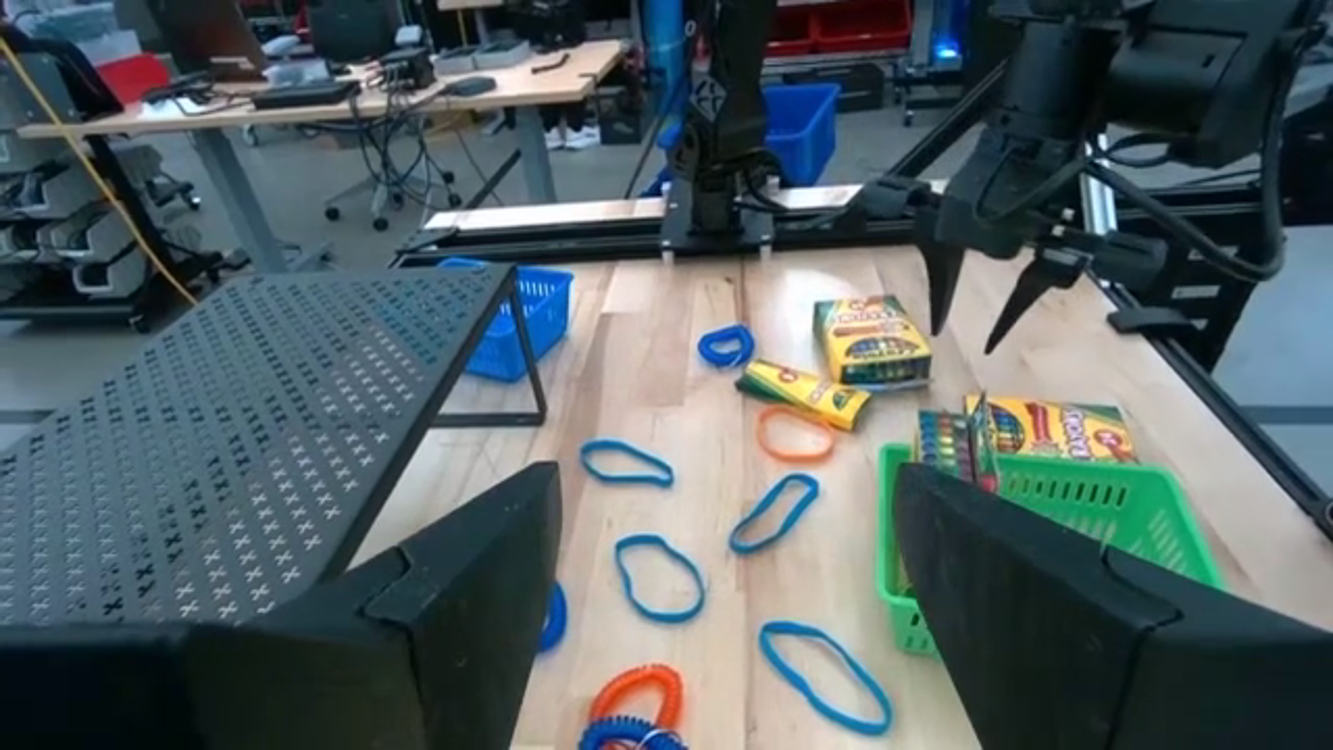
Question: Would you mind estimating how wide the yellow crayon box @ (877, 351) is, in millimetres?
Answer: 80 mm

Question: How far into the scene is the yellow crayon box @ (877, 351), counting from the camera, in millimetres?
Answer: 532 mm

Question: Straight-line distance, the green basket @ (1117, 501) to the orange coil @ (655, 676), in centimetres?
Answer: 27.5 cm

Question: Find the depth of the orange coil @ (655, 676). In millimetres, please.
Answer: 352 mm

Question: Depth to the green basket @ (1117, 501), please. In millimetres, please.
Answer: 377 mm

